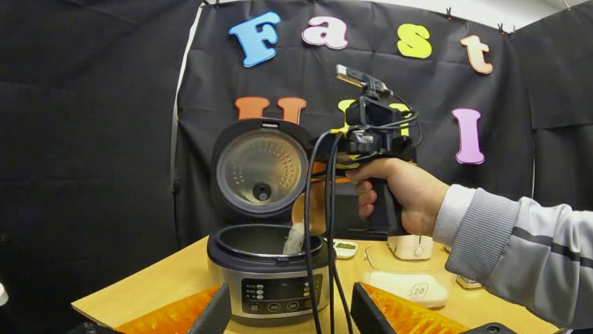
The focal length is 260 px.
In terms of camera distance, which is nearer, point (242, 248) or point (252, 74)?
point (242, 248)

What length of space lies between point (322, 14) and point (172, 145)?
1.009m

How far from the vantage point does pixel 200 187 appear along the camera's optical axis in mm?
1073

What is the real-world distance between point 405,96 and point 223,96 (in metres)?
0.797

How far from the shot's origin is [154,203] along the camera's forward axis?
0.972 m

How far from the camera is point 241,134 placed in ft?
1.542

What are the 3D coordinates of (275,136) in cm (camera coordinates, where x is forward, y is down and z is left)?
(49.6, -6.7, 4.2)

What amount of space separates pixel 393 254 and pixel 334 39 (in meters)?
1.047

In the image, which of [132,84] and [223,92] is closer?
[132,84]

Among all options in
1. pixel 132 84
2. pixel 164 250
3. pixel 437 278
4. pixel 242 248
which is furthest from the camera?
pixel 164 250

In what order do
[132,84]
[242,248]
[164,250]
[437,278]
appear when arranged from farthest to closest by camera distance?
[164,250] → [132,84] → [437,278] → [242,248]

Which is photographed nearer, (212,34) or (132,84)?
(132,84)

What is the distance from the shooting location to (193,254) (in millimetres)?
637

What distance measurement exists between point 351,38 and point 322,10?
24.9 centimetres

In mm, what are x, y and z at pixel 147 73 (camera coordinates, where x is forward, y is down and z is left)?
(875, -443, 617)

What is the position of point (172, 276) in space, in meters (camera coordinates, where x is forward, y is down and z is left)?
(0.480, 0.271, 0.276)

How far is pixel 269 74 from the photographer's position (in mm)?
1075

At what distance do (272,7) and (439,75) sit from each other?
90.5cm

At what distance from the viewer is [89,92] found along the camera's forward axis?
649mm

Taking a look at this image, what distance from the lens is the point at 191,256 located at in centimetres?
61.3

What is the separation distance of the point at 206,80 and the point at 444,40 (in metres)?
1.173

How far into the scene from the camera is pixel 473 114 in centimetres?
95.0

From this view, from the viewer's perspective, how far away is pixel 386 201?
0.277 metres
